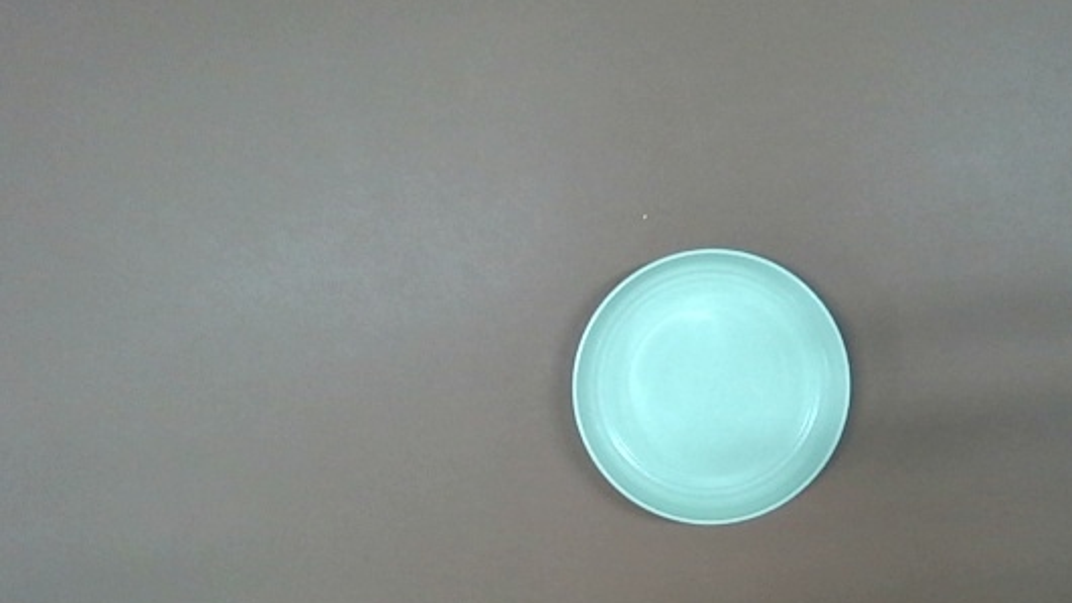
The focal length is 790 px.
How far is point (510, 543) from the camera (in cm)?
56.4
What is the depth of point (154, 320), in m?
0.548
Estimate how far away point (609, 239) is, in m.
0.531
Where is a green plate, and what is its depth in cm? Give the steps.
Pixel: (712, 365)
Opposite edges: (573, 386), (848, 386)
Size in pixels = 848 - 573 = 275 px
Physical size ~ 18.5 cm
Distance from the camera = focal length * physical size / size in pixels = 790 * 18.5 / 275 = 53.1 cm
